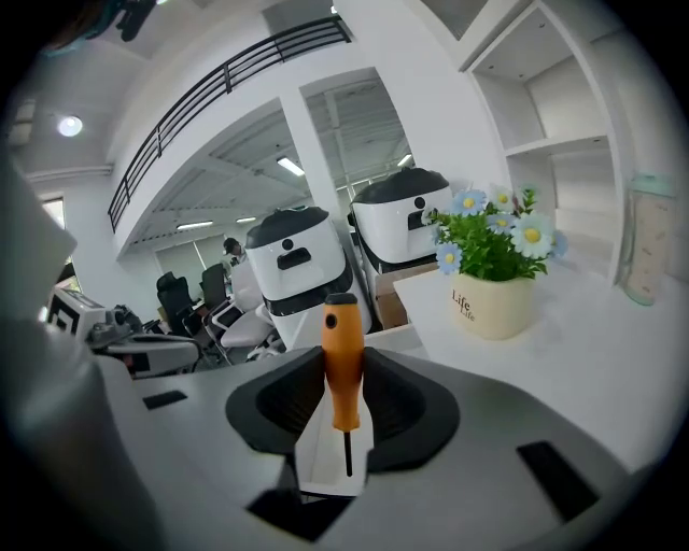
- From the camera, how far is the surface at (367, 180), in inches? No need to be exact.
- Somewhere near 159 inches.
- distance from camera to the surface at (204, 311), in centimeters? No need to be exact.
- I'd estimate 161 centimeters.
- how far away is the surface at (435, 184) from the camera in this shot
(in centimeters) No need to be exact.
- Its depth is about 64 centimeters.
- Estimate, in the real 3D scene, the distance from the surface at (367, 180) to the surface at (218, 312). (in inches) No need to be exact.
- The distance is about 172 inches.
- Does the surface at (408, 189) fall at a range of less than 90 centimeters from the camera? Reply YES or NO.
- YES
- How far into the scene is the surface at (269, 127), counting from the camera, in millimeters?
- That's 1722 millimeters.
